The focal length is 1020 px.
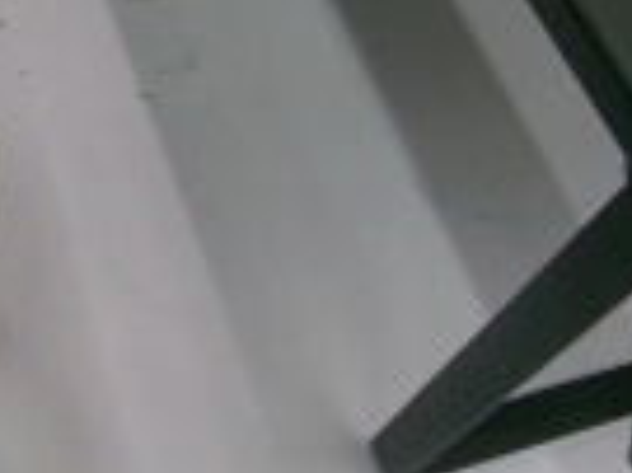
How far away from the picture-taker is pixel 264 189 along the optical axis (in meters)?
0.464

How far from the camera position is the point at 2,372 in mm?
393

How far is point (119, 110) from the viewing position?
46.0cm

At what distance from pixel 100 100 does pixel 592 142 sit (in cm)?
23.4

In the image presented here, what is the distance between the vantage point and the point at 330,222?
0.466 m

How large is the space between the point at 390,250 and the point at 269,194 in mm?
58

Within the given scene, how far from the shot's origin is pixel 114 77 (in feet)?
1.533

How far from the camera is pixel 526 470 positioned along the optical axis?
441 mm

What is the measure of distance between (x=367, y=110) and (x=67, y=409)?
0.205 m

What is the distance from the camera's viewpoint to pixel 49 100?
0.453 m

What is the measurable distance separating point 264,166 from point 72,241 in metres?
0.096

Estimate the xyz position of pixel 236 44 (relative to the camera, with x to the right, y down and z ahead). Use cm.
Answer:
(-4.0, -9.3, 49.6)

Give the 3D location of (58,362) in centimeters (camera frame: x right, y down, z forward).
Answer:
(-10.4, 5.1, 40.1)

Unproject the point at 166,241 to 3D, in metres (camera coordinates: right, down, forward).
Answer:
(-0.065, 0.002, 0.438)

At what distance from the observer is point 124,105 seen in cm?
46.2

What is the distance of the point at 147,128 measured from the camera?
46.0cm
